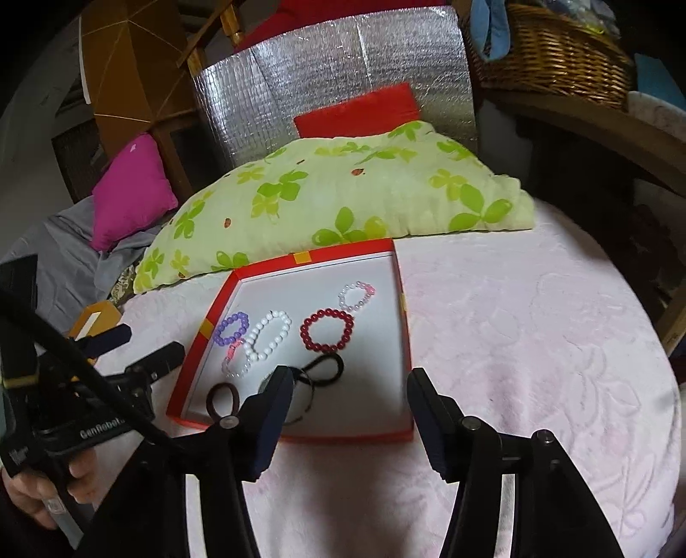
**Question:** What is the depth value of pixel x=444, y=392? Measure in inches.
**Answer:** Approx. 8.8 inches

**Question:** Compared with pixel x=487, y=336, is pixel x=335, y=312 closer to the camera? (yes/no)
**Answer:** No

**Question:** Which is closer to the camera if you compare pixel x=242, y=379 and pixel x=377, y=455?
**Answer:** Pixel x=377, y=455

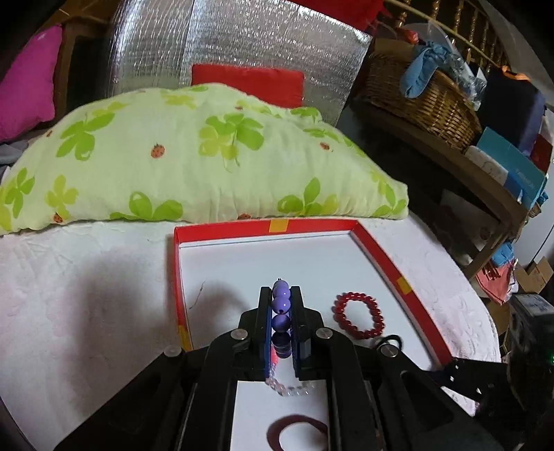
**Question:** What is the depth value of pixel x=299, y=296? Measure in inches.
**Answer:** Approx. 4.6 inches

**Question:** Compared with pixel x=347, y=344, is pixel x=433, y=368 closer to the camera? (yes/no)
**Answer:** No

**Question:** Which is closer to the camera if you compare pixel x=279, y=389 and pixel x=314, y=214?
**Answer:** Pixel x=279, y=389

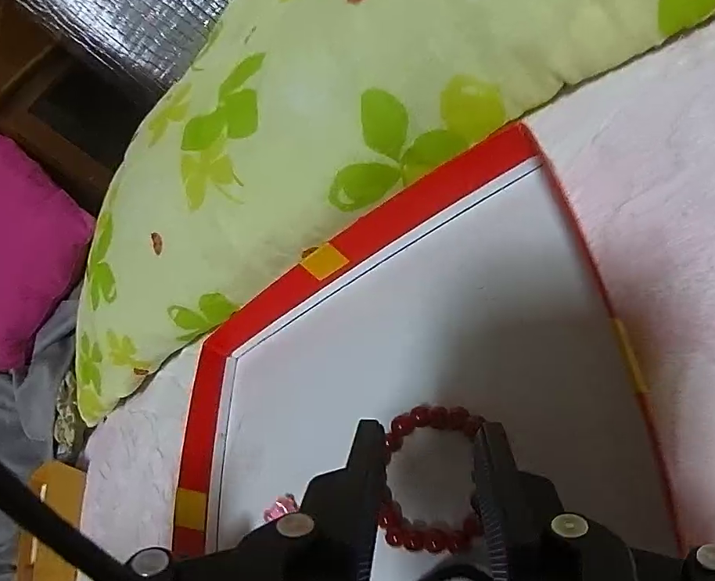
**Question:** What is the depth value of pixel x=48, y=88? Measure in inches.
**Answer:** Approx. 31.1 inches

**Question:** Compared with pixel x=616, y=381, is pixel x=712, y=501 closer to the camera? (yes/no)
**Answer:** Yes

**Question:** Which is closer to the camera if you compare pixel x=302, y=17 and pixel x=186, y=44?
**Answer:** Pixel x=302, y=17

